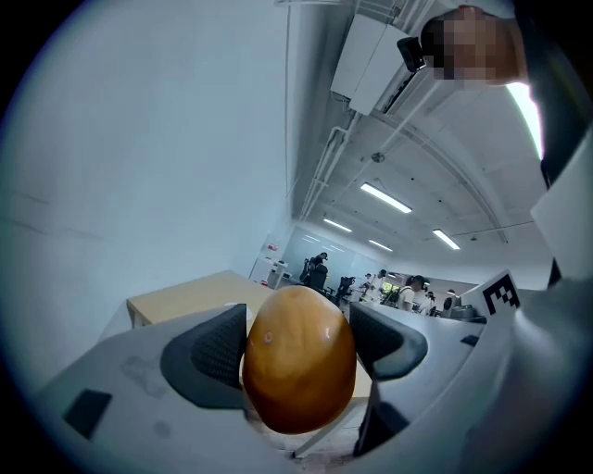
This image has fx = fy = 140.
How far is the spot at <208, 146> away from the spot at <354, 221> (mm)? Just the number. 5395
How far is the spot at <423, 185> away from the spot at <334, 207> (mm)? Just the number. 3172
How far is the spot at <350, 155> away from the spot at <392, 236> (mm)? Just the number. 4048
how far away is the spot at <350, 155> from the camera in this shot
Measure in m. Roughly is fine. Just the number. 2.63
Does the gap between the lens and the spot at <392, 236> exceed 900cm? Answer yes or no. no
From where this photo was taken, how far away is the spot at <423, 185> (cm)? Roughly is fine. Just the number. 233
